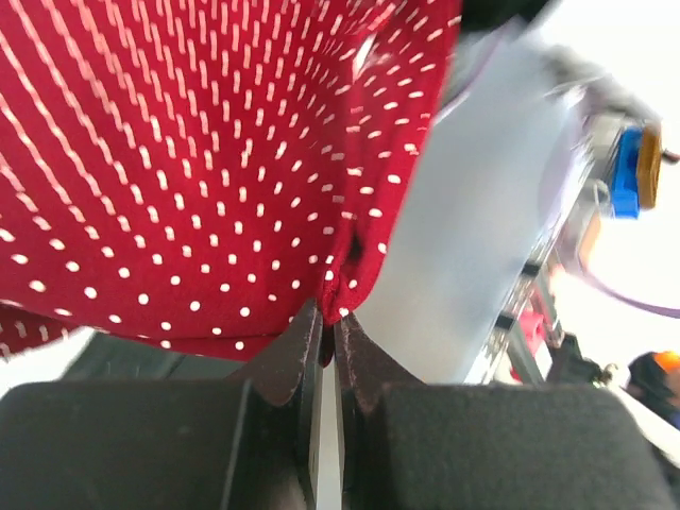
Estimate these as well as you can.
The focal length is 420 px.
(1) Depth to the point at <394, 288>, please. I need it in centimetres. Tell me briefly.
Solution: The point at <394, 288> lies at roughly 46.2cm from the camera.
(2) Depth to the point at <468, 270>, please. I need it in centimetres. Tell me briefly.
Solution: The point at <468, 270> lies at roughly 57.0cm from the camera.
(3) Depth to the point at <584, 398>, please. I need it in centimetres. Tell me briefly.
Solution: The point at <584, 398> lies at roughly 3.3cm from the camera.
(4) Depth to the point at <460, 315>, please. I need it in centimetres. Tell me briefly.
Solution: The point at <460, 315> lies at roughly 58.3cm from the camera.
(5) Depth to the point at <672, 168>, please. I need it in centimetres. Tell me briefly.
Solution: The point at <672, 168> lies at roughly 240.1cm from the camera.
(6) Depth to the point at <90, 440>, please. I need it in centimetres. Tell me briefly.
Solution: The point at <90, 440> lies at roughly 3.1cm from the camera.
